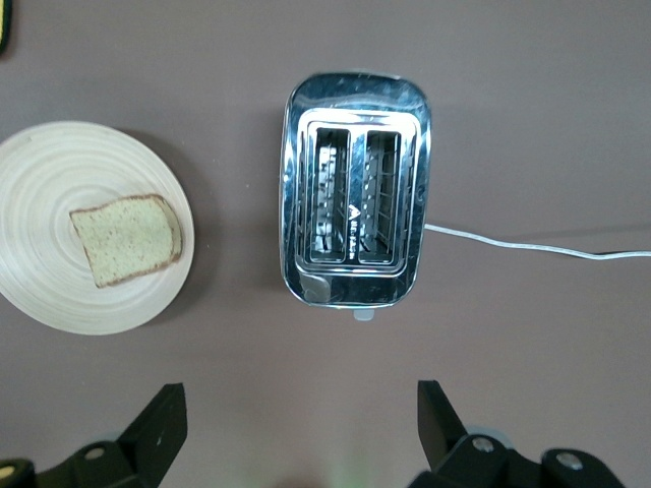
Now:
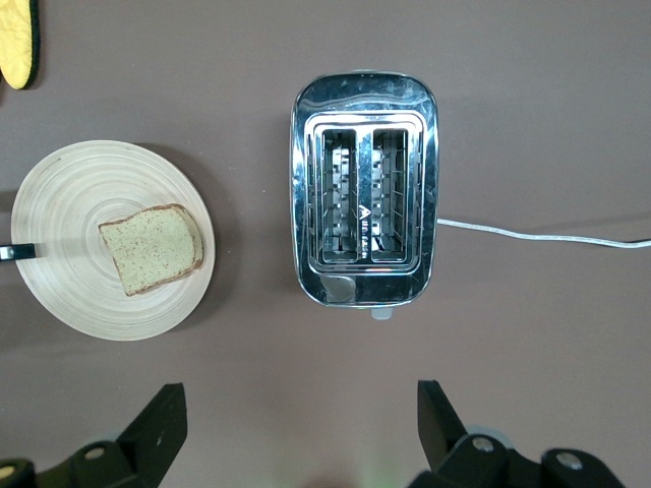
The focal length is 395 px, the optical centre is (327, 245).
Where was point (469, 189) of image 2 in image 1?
[452, 195]
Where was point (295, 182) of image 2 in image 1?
[286, 178]
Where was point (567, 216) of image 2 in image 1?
[542, 226]
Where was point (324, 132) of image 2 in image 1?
[318, 130]
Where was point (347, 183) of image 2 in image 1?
[333, 182]
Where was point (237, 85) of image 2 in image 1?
[225, 76]
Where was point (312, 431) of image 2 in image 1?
[285, 431]
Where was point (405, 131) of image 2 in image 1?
[398, 134]
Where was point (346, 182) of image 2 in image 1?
[332, 181]
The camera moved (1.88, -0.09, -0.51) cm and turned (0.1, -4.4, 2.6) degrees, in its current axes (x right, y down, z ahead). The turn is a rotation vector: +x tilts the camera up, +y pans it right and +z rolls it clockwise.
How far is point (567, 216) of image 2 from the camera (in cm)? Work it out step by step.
In image 1: (542, 226)
Lens distortion: small
Without the rotation = (542, 226) rotated by (-0.1, 4.4, -2.6) degrees = (582, 215)
Shift in x = 582 - 567 = 15 px
Pixels from centre = 582 - 327 = 255 px
Depth = (focal length × move right - pixels from centre × move ahead) / shift = (395 × 1.88 - 255 × (-0.51)) / 15 = (742.6 - (-130.05)) / 15 = 872.65 / 15 = 58.2 cm
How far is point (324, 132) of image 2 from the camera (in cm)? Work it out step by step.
In image 1: (318, 130)
Lens distortion: small
Without the rotation = (318, 130) rotated by (-0.1, 4.4, -2.6) degrees = (343, 131)
Shift in x = 343 - 324 = 19 px
Pixels from centre = 343 - 327 = 16 px
Depth = (focal length × move right - pixels from centre × move ahead) / shift = (395 × 1.88 - 16 × (-0.51)) / 19 = (742.6 - (-8.16)) / 19 = 750.76 / 19 = 39.5 cm
